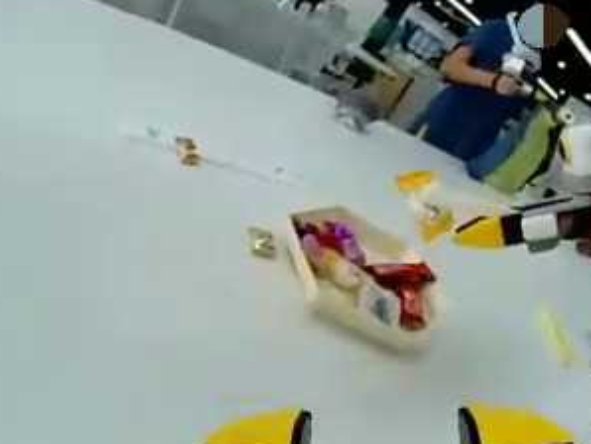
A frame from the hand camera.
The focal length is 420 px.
distance from camera to point 252,133?
=> roughly 683 millimetres
In terms of depth, which comes first from the camera: point 306,8 or point 98,262?
=> point 98,262
nearer the camera? point 352,306 or point 235,371
=> point 235,371
Point 258,125 is how far from the camera?
=> roughly 726 millimetres
What's the z-distance of point 381,42 from the camera?
=> roughly 3843 millimetres
Based on this photo, what's the distance between point 98,262 and point 352,306?
=> roughly 244 millimetres
